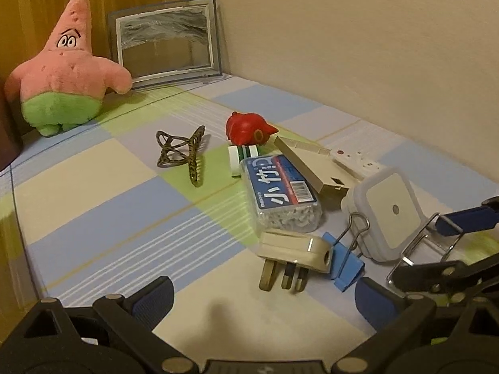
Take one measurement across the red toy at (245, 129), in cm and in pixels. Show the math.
Real size ~ 6.0 cm
Edge pixels: (226, 128), (277, 131)
Size in pixels = sqrt((277 - 226)**2 + (131 - 128)**2) = 51 px
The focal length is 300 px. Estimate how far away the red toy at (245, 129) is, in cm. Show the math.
Depth = focal length * real size / size in pixels = 300 * 6.0 / 51 = 35.3 cm
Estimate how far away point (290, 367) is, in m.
0.060
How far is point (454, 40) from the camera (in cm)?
27.1
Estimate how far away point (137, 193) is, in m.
0.296
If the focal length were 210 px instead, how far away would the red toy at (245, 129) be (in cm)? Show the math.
Depth = focal length * real size / size in pixels = 210 * 6.0 / 51 = 24.7 cm
